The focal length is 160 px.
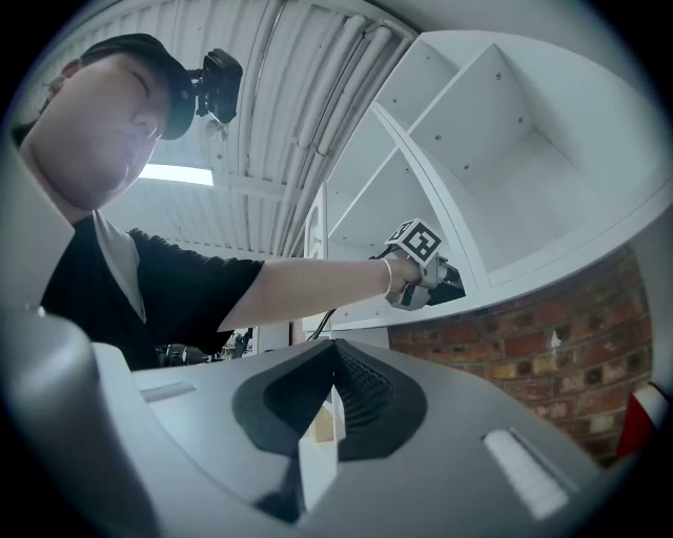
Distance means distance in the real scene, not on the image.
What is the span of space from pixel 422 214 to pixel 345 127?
3.242 ft

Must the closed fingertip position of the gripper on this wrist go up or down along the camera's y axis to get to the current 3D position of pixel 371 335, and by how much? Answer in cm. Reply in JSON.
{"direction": "down", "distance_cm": 18.9}

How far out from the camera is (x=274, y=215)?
232.6 cm

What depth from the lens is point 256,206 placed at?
2106 mm

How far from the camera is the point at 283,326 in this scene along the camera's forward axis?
8.250ft

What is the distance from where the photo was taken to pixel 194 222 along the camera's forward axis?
2.20 m

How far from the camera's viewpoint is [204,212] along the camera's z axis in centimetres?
206.3

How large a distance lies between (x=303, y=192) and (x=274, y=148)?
1.944ft

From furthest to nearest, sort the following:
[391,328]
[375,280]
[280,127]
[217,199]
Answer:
[217,199]
[280,127]
[391,328]
[375,280]

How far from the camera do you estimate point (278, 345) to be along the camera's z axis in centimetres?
233.2

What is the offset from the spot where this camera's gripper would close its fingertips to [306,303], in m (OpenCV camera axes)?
(-0.040, 0.005, 0.131)

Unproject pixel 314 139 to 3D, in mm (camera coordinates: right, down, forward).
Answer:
(-183, -1022, 1093)

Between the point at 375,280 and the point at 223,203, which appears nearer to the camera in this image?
the point at 375,280

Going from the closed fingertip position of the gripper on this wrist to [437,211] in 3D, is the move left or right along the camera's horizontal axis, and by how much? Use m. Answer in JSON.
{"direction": "right", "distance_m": 0.146}

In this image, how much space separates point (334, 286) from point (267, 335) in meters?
2.60

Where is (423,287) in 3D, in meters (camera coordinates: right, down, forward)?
(0.155, 0.041, 0.267)

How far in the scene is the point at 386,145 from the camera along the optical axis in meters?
0.53

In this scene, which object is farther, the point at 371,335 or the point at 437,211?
the point at 371,335

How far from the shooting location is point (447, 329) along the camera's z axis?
412 mm

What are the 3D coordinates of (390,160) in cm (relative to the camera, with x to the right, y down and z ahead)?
(11.7, -23.1, 30.5)

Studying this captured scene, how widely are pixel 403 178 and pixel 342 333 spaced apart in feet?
1.53

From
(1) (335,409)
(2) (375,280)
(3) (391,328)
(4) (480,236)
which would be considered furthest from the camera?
(3) (391,328)

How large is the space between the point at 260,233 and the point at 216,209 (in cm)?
86.0

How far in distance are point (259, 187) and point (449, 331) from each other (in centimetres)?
210.3

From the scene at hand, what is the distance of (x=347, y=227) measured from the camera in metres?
0.53

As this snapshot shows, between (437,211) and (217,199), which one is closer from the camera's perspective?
(437,211)

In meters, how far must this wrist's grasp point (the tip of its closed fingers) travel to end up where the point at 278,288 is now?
0.14
